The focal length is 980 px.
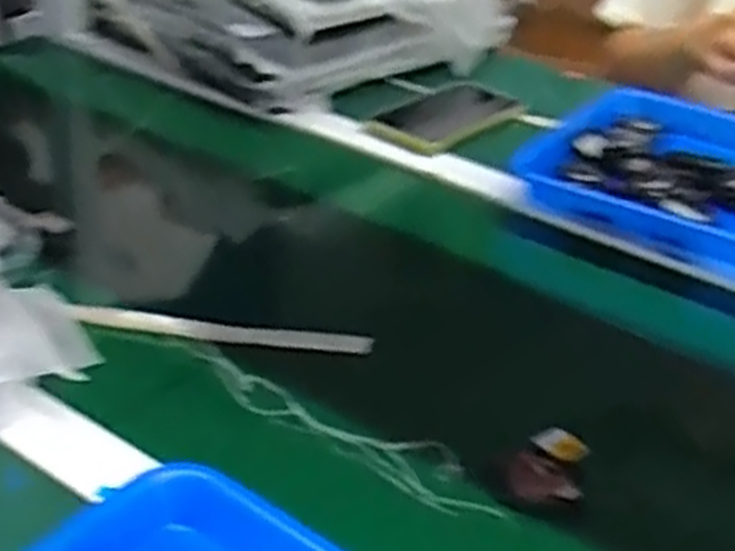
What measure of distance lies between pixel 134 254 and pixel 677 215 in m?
1.00

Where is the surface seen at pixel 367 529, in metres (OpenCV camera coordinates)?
(0.000, 0.133, 0.505)

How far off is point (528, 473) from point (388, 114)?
52.6 centimetres

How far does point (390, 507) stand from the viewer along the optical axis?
0.50 m

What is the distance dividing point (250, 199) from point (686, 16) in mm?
481

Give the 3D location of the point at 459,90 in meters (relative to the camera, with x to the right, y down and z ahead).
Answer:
(0.089, -0.182, 0.988)

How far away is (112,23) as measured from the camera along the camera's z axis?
97.7 centimetres

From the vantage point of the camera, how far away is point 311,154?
936 millimetres

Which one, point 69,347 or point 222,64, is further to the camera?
point 222,64

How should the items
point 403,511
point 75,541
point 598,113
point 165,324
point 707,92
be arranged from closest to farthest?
point 75,541, point 403,511, point 165,324, point 598,113, point 707,92

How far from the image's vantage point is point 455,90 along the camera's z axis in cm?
98.5

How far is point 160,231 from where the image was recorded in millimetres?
1528

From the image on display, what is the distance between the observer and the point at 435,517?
49.6cm

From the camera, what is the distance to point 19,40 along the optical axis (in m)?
1.07

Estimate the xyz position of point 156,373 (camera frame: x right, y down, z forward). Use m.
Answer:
(-0.126, 0.059, 0.572)

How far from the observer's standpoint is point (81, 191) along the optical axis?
1.41m

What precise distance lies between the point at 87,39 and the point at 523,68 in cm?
46.5

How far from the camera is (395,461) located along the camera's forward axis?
51.3cm

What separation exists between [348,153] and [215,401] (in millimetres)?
432

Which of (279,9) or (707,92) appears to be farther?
(707,92)

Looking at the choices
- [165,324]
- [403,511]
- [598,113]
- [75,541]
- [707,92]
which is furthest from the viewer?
[707,92]

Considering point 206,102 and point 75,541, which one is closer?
point 75,541

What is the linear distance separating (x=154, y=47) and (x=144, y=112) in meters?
0.10
